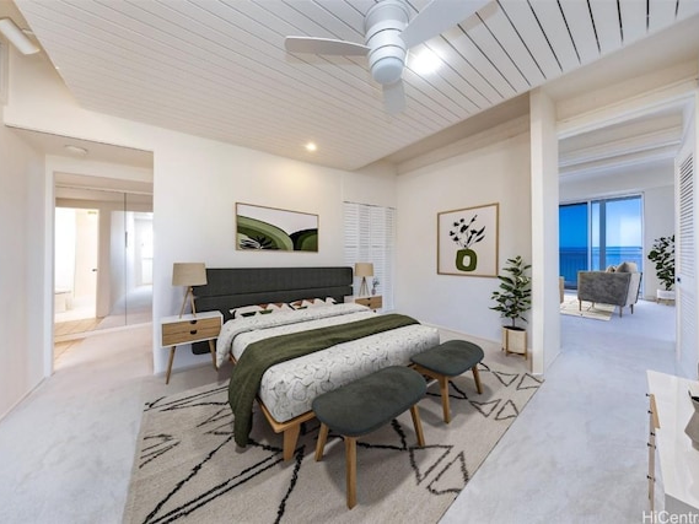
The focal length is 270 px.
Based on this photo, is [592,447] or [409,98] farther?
[409,98]

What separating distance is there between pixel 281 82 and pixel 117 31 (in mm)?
1044

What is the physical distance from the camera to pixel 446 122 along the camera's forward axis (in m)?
2.95

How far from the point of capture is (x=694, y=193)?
232 centimetres

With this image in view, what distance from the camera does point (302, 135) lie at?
3213 mm

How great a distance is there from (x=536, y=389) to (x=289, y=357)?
7.57 ft

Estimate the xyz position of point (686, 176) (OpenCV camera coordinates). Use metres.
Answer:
(3.32, -0.85, 2.66)

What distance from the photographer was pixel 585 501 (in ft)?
4.58

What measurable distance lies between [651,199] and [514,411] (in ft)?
25.7

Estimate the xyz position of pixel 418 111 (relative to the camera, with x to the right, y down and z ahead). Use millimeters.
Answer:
(693, -1532, 2727)

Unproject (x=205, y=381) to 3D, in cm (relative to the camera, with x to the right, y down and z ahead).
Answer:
(-150, 124, 280)

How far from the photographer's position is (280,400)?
163cm

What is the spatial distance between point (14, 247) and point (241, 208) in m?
2.01

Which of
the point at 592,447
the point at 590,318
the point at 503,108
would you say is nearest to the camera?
the point at 592,447

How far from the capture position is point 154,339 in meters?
2.98

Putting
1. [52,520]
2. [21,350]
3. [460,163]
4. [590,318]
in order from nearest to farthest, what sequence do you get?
[52,520]
[21,350]
[460,163]
[590,318]

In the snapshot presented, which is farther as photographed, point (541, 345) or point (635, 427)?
point (541, 345)

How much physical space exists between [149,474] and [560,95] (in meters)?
4.83

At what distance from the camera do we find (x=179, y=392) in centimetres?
256

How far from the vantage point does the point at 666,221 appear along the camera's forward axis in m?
6.33

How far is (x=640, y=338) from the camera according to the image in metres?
3.83

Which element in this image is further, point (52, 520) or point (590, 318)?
point (590, 318)

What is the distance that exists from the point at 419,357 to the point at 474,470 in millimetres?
778
